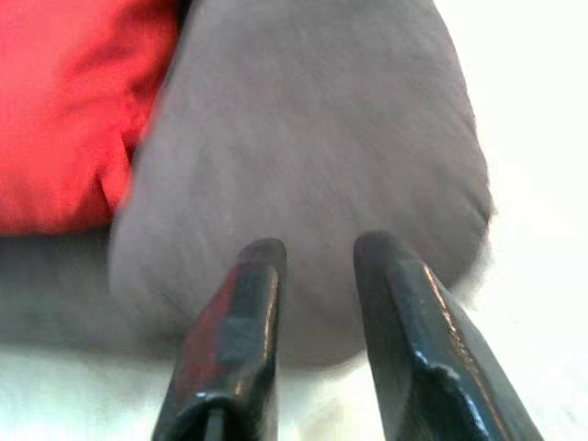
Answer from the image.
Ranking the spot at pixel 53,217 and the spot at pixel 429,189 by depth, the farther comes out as the spot at pixel 53,217.
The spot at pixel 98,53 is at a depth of 29.3 cm.
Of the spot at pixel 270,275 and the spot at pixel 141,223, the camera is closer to the spot at pixel 270,275.
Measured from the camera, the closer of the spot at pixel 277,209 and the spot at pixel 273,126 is the spot at pixel 277,209.
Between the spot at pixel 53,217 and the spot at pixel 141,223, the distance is 7.2 cm.
